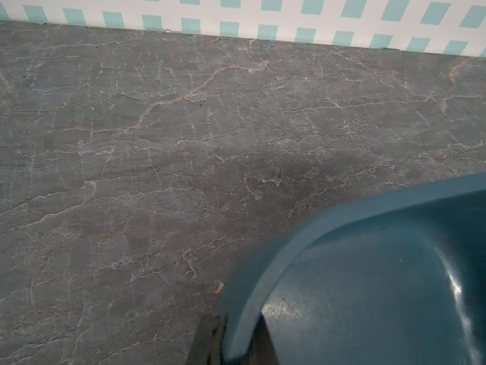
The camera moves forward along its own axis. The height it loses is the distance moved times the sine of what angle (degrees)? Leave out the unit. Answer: 55
